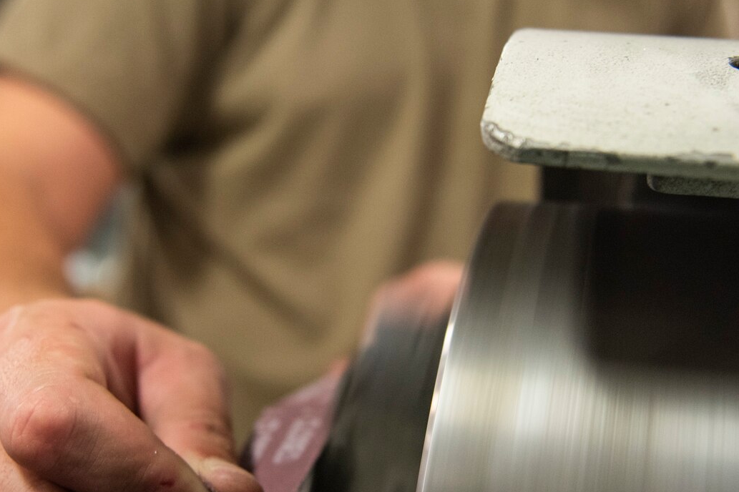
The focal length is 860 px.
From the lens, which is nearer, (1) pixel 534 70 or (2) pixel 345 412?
(1) pixel 534 70

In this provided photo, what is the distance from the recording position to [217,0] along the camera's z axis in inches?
30.8

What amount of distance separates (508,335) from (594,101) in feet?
0.23

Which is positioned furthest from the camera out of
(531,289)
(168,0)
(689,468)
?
(168,0)

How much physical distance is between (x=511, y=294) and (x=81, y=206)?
0.53m

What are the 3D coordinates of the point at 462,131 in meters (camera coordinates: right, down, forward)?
(0.09, -0.11, 0.81)

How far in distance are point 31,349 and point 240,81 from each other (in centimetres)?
52

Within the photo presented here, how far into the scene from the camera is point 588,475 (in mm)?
222

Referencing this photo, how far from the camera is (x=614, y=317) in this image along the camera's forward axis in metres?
0.25

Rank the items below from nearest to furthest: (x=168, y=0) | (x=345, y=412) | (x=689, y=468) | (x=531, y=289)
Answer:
(x=689, y=468) < (x=531, y=289) < (x=345, y=412) < (x=168, y=0)

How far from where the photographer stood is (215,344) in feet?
2.55

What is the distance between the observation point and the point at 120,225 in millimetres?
3637

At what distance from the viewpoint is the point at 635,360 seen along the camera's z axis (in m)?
0.24

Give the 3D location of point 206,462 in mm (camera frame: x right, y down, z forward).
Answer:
(-57, 75, 296)

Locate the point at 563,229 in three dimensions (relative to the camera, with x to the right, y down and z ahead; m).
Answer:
(0.06, -0.01, 0.28)

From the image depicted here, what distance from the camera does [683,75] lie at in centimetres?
22

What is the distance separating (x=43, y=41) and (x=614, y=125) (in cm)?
61

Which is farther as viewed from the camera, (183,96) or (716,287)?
(183,96)

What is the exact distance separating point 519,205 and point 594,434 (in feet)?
0.32

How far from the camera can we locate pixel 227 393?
36 cm

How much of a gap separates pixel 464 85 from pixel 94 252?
11.5 ft

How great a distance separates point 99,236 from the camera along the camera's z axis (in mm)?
4061

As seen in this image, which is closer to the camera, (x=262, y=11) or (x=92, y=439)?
(x=92, y=439)
